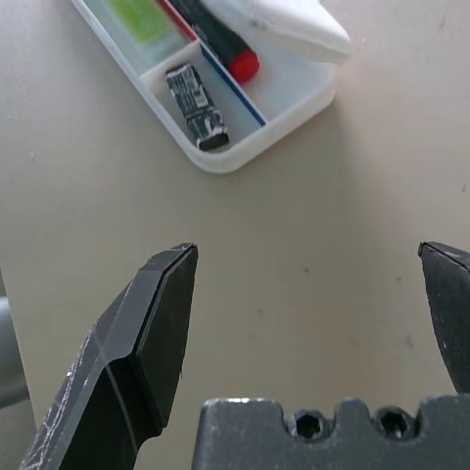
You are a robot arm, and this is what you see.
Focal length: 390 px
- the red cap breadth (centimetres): 1.6
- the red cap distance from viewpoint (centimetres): 19.7
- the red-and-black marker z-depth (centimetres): 20.2
